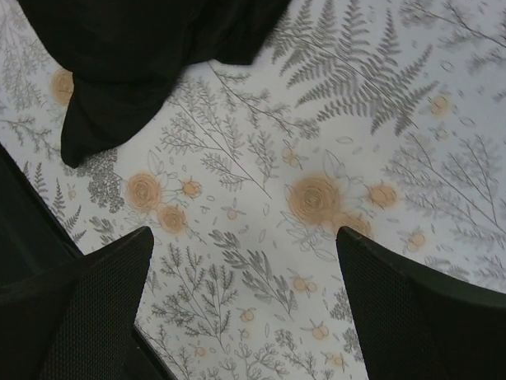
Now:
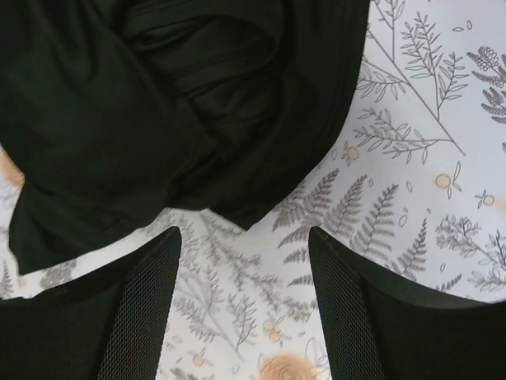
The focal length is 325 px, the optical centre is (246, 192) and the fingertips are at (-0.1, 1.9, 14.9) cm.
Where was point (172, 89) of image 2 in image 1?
out of view
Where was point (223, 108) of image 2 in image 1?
out of view
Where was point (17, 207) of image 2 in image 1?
[66, 120]
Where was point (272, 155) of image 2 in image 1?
out of view
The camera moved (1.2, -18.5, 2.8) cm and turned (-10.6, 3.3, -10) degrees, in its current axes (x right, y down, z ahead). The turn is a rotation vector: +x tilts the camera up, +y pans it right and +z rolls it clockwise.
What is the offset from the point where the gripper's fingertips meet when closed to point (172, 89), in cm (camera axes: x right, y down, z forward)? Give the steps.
Match in image 1: out of view, so can't triangulate
Estimated depth ≈ 18.5 cm
Right of the camera = (x - centre x) · depth / focal length = (172 - 246) · 18.5 / 325 = -4.2 cm
Down from the camera = (y - centre y) · depth / focal length = (89 - 192) · 18.5 / 325 = -5.9 cm
Offset = (right, down, depth) - fingertips = (-4.2, -5.9, 18.5) - (-0.1, 1.9, 14.9) = (-4.1, -7.8, 3.6) cm
Between the fingers? no
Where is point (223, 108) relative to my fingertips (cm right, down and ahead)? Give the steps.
Match in image 1: out of view, so can't triangulate
Estimated depth ≈ 18.7 cm
Right of the camera = (x - centre x) · depth / focal length = (223 - 246) · 18.7 / 325 = -1.3 cm
Down from the camera = (y - centre y) · depth / focal length = (108 - 192) · 18.7 / 325 = -4.8 cm
Offset = (right, down, depth) - fingertips = (-1.3, -4.8, 18.7) - (-0.1, 1.9, 14.9) = (-1.2, -6.7, 3.8) cm
Between the fingers? no
